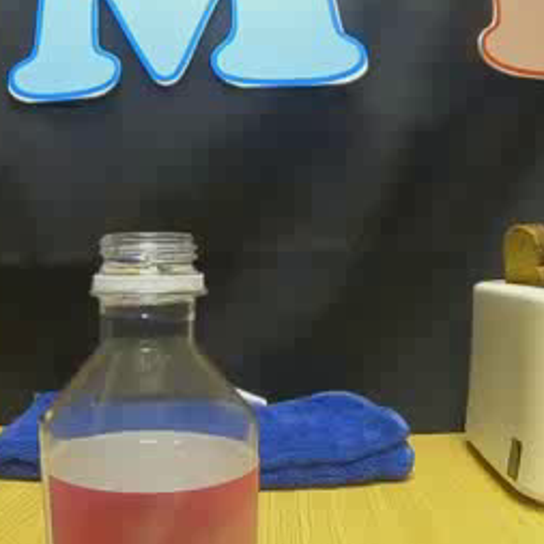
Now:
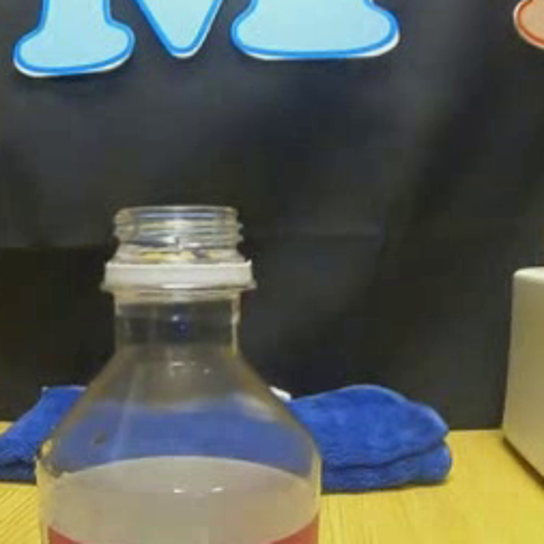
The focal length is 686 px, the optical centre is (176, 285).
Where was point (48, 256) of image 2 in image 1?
[38, 272]
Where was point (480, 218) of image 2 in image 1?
[446, 233]
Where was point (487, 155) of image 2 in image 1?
[451, 175]
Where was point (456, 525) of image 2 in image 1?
[419, 519]
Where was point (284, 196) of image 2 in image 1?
[258, 216]
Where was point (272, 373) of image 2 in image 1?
[239, 373]
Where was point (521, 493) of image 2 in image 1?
[479, 489]
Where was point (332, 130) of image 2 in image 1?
[305, 152]
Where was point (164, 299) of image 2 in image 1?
[136, 302]
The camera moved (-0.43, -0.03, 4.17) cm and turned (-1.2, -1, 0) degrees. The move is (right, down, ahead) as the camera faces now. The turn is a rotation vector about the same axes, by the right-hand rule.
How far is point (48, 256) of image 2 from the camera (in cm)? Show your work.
In image 1: (38, 272)
Lens distortion: small
Without the rotation = (38, 272) rotated by (1.2, 1, 0) degrees = (50, 258)
Shift in x = 50 - 48 = 2 px, too small to triangulate
Depth by eye: about 58.8 cm
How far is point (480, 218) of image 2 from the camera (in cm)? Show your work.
In image 1: (446, 233)
Lens distortion: too large to triangulate
Depth by eye: about 54.6 cm
